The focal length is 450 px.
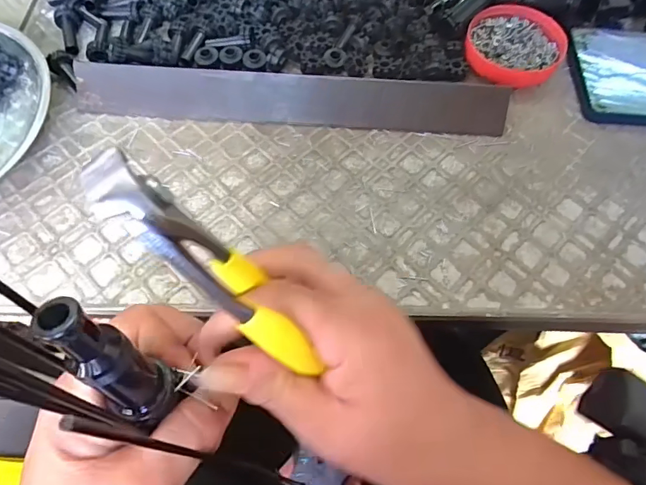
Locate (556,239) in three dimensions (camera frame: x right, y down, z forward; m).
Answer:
(0.159, -0.002, 0.306)

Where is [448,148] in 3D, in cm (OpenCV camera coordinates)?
(9.4, -7.0, 33.9)

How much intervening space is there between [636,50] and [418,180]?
25.3 cm

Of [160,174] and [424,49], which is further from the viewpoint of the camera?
[424,49]

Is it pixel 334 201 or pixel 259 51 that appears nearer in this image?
pixel 334 201

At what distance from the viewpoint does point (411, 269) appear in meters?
0.29

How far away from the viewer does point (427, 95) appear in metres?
0.34

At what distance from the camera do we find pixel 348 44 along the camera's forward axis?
374 mm

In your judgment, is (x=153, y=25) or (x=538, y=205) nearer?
(x=538, y=205)

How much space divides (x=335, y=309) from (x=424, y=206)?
165 mm

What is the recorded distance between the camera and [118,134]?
0.34 meters

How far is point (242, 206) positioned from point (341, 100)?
0.363 ft

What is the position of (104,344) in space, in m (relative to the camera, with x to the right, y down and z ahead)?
(-0.068, 0.032, 0.143)

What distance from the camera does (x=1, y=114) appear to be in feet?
1.14

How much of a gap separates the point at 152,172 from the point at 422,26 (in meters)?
0.25

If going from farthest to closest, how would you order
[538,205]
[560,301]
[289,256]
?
[538,205] → [560,301] → [289,256]

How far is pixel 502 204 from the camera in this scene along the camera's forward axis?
0.32 metres

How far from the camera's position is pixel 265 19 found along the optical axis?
0.38 metres

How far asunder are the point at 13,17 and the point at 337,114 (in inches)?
11.72

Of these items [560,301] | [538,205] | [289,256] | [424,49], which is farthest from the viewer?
[424,49]

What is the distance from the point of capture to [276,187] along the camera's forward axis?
1.051ft

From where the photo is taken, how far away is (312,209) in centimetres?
31.2

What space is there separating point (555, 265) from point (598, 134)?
5.12 inches
